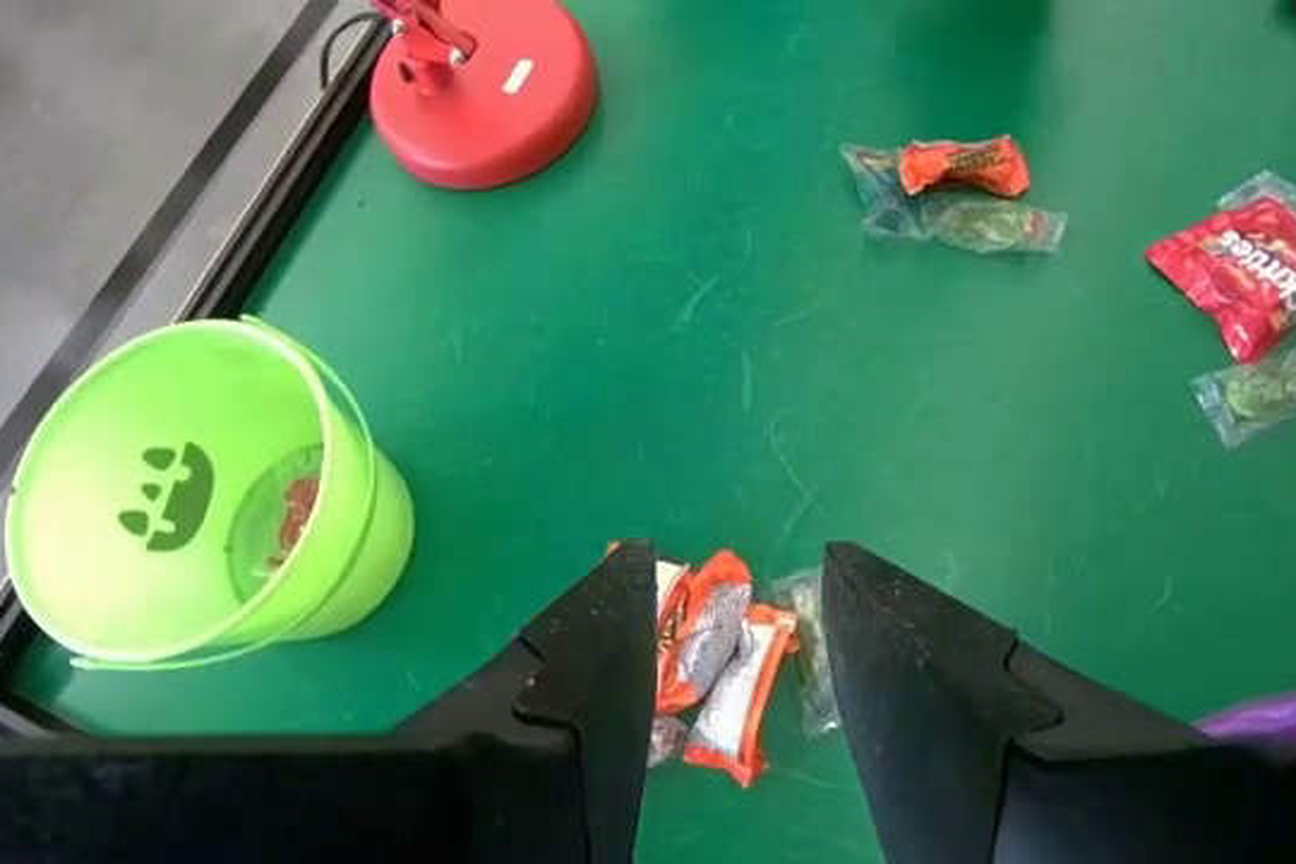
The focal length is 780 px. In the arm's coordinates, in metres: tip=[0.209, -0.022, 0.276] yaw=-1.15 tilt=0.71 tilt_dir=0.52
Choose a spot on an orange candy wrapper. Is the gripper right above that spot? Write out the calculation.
Orange candy wrapper: pixel (726, 730)
Spot straight below the gripper: (745, 684)
Error right in the image ~ -0.010 m
Error up in the image ~ -0.020 m
Image right, in the arm's axes = (cos(yaw), sin(yaw)) = (cos(-1.15), sin(-1.15)) = (0.408, -0.913)
Image up, in the arm's axes = (-sin(yaw), cos(yaw)) = (0.913, 0.408)
Move = error right * image right + error up * image up = -0.010 * (0.408, -0.913) + (-0.020) * (0.913, 0.408) = (-0.022, 0.001) m
Goal = tip + move = (0.209, -0.022) + (-0.022, 0.001) = (0.187, -0.021) m
Length of the move = sqrt((-0.022)**2 + 0.001**2) = 0.022 m
Lined up (within 0.02 m)? 0.022 >= 0.02, so no
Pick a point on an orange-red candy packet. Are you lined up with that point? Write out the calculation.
Orange-red candy packet: pixel (987, 164)
Spot straight below the gripper: (745, 684)
Error right in the image ~ 0.146 m
Error up in the image ~ 0.277 m
Image right, in the arm's axes = (cos(yaw), sin(yaw)) = (cos(-1.15), sin(-1.15)) = (0.408, -0.913)
Image up, in the arm's axes = (-sin(yaw), cos(yaw)) = (0.913, 0.408)
Move = error right * image right + error up * image up = 0.146 * (0.408, -0.913) + 0.277 * (0.913, 0.408) = (0.312, -0.020) m
Goal = tip + move = (0.209, -0.022) + (0.312, -0.020) = (0.521, -0.042) m
Length of the move = sqrt(0.312**2 + (-0.020)**2) = 0.313 m
Lined up (within 0.02 m)? 0.313 >= 0.02, so no
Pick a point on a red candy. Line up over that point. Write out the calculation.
Red candy: pixel (1237, 262)
Spot straight below the gripper: (745, 684)
Error right in the image ~ 0.263 m
Error up in the image ~ 0.206 m
Image right, in the arm's axes = (cos(yaw), sin(yaw)) = (cos(-1.15), sin(-1.15)) = (0.408, -0.913)
Image up, in the arm's axes = (-sin(yaw), cos(yaw)) = (0.913, 0.408)
Move = error right * image right + error up * image up = 0.263 * (0.408, -0.913) + 0.206 * (0.913, 0.408) = (0.295, -0.156) m
Goal = tip + move = (0.209, -0.022) + (0.295, -0.156) = (0.504, -0.178) m
Length of the move = sqrt(0.295**2 + (-0.156)**2) = 0.334 m
Lined up already (within 0.02 m)? 0.334 >= 0.02, so no
